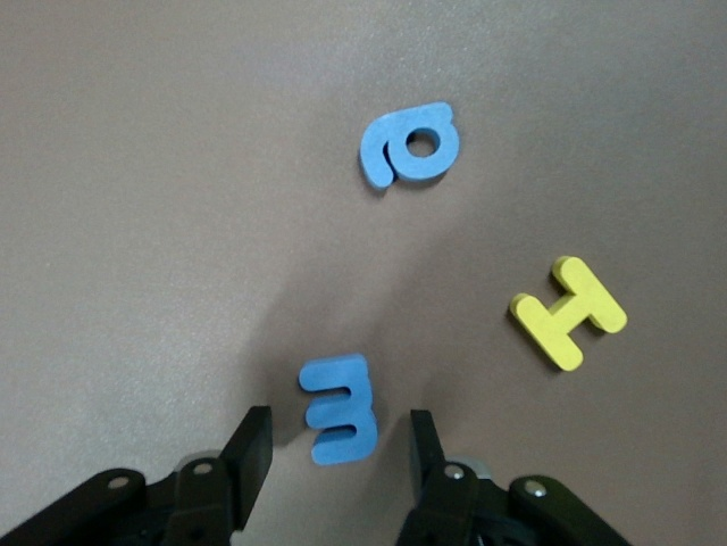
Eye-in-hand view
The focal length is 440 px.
The point at <709, 519> sits 169 mm from the camera.
Relative to the camera, the point at <426, 254> sits at a depth of 157 mm.
The distance from the camera to the point at <90, 19> is 147 mm.
